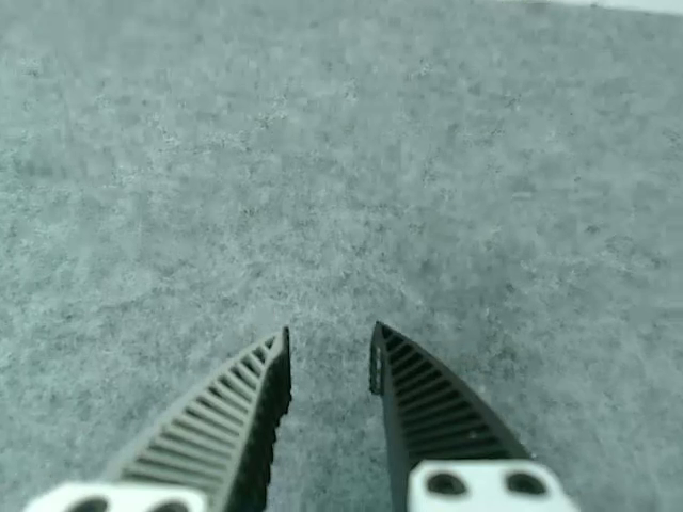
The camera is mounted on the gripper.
| nearer the camera, pixel column 34, row 486 or pixel column 438, row 400 | pixel column 438, row 400 |
| pixel column 294, row 276 depth from viewpoint (inches) | 7.8 |
| depth of pixel column 125, row 157 (inches) | 9.0 |
